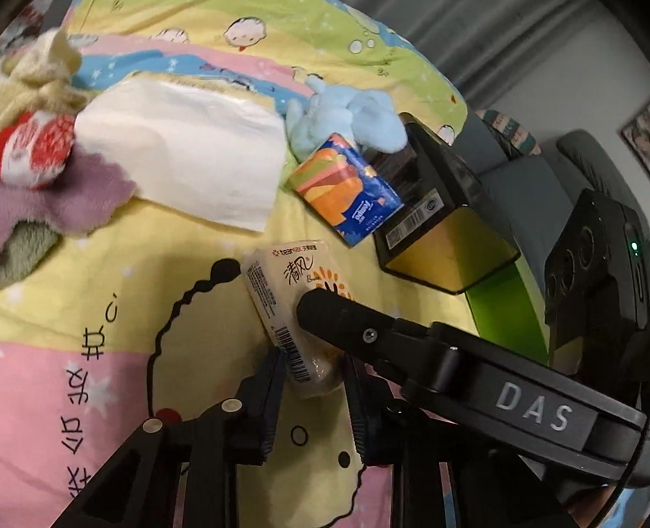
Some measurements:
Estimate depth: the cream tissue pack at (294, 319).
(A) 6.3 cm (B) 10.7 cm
B
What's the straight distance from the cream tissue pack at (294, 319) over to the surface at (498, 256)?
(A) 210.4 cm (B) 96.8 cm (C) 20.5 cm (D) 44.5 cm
C
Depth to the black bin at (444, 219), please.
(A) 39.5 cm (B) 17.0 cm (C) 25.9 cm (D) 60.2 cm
B
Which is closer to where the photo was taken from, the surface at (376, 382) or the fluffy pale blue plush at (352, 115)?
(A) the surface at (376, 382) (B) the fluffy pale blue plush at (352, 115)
A
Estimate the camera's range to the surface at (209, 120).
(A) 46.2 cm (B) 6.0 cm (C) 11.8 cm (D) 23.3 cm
C
